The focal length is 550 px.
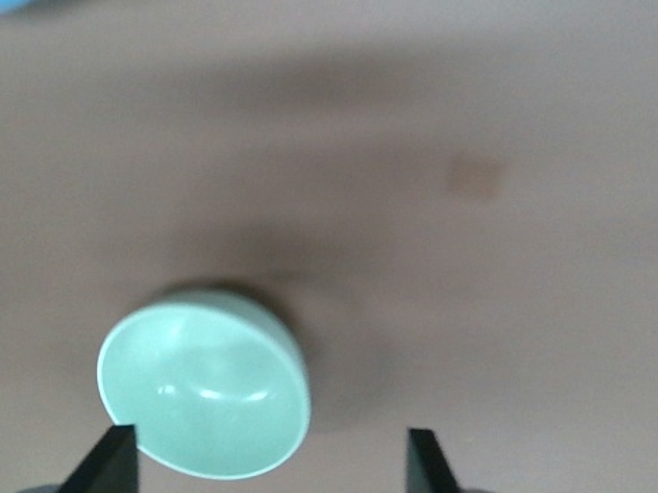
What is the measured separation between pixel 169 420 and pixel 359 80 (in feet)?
0.771

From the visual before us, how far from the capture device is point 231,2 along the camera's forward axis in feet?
0.925

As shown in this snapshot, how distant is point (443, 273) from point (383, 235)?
43 mm

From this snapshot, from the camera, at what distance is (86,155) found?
0.328m

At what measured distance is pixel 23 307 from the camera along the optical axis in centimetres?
38.4

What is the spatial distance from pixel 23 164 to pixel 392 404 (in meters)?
0.290

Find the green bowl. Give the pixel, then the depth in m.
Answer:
(206,386), 0.353 m

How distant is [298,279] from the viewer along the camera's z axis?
0.346m

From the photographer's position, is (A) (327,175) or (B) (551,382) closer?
(A) (327,175)

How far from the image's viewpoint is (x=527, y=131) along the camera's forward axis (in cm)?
29.1

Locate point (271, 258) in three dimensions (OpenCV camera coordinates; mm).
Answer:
(-36, 8, 342)

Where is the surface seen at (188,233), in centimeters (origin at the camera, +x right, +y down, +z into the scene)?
(-8.9, -0.8, 34.2)

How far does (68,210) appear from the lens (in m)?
0.346

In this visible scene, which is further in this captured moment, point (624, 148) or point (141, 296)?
point (141, 296)

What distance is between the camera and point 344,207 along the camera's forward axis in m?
0.322

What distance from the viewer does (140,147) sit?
32.2 cm

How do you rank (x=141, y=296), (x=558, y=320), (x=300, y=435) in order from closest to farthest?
(x=300, y=435)
(x=558, y=320)
(x=141, y=296)

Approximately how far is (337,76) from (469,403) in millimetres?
230
